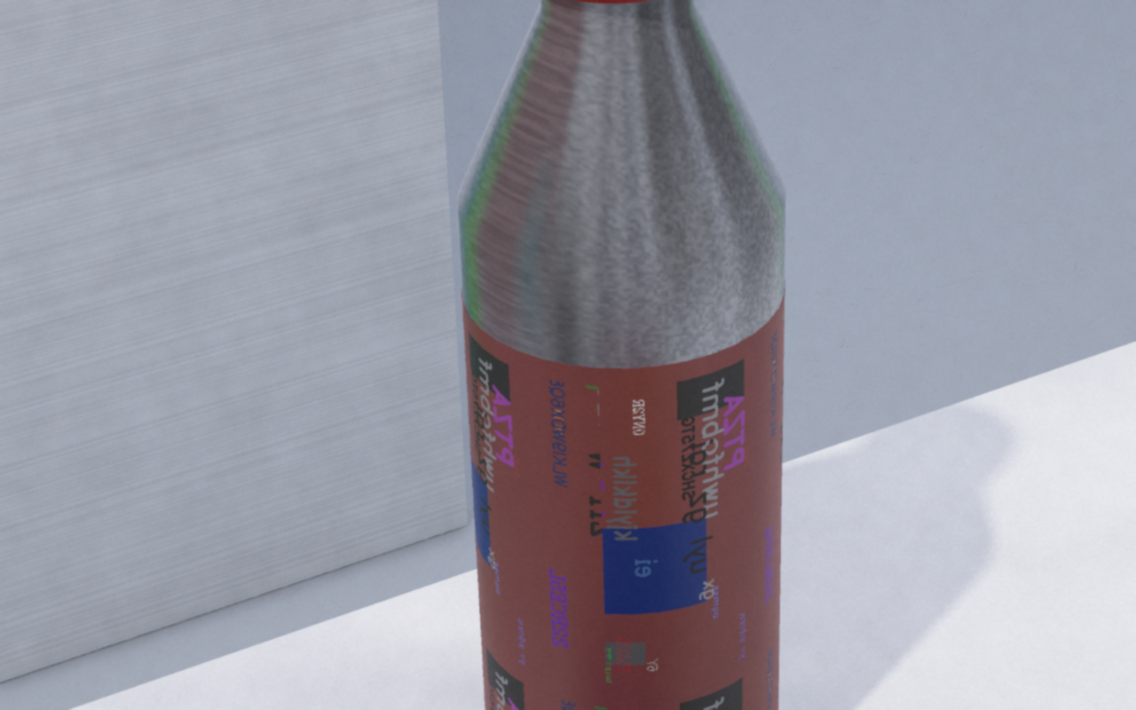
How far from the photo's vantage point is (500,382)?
1.549 feet

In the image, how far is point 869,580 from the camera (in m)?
0.590

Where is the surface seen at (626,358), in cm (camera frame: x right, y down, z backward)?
(1.0, 0.1, -45.8)

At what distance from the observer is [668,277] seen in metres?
0.451

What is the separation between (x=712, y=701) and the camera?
0.501 metres

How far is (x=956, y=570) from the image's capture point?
59.3cm

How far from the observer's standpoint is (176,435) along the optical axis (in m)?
1.716

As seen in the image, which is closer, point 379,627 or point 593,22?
point 593,22

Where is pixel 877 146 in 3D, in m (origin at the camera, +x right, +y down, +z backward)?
(0.271, -0.183, -2.361)

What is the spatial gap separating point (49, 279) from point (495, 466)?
1.176 meters

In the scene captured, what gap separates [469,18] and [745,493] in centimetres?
217.4

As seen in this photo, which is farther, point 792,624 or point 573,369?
point 792,624

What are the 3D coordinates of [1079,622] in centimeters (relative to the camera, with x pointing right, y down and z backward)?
(10.9, 5.7, -57.5)

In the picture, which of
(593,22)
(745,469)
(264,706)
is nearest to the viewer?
(593,22)

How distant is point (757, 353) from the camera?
47.1 centimetres

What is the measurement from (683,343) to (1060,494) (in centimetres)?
18.7

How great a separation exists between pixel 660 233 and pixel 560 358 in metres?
0.029

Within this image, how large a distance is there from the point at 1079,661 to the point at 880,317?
5.094 ft

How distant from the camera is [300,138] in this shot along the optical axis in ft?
5.458

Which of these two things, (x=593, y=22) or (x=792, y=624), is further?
(x=792, y=624)

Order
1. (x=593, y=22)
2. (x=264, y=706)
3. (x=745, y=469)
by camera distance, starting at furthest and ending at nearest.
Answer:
(x=264, y=706), (x=745, y=469), (x=593, y=22)

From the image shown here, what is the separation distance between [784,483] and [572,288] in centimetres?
18.3

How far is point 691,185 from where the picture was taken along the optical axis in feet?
1.477
